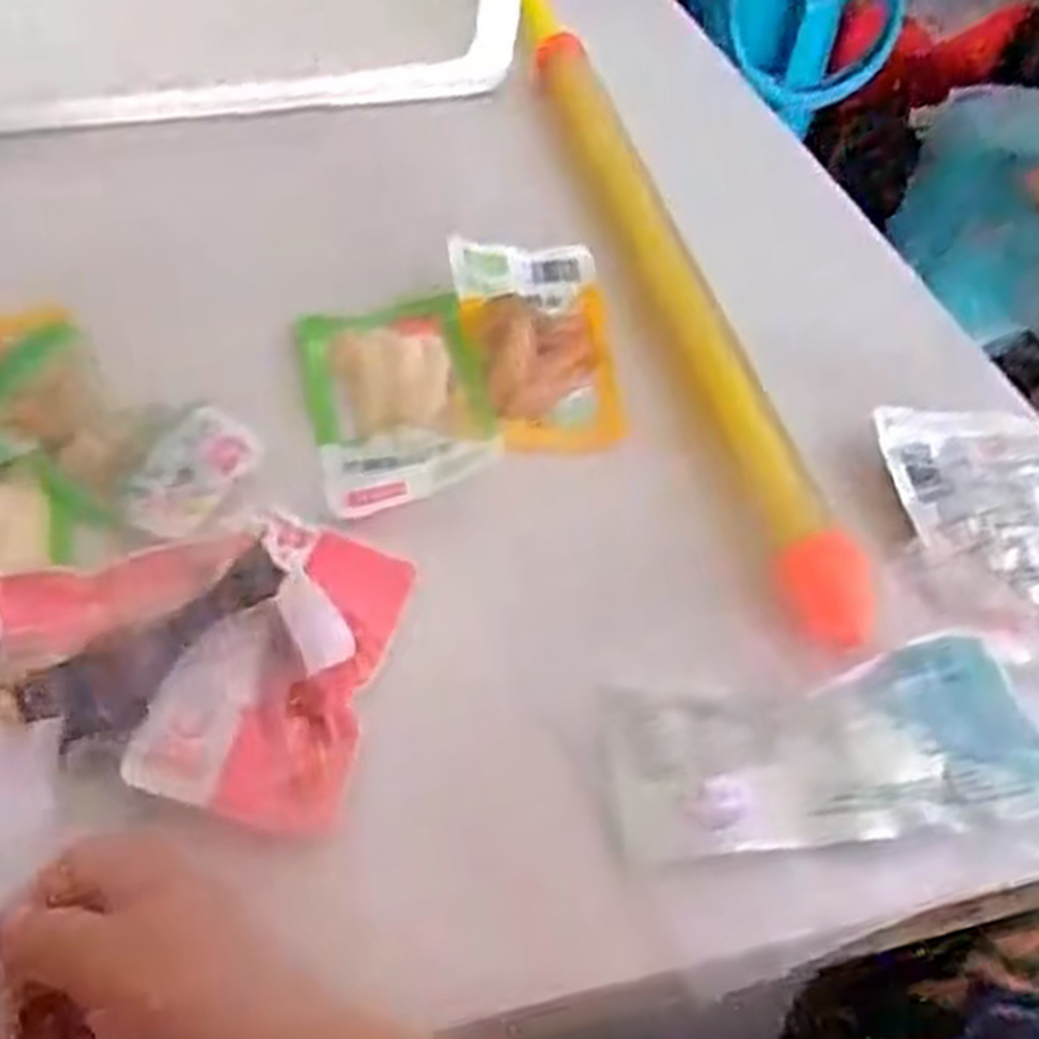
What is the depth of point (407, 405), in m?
0.557
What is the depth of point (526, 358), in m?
0.584
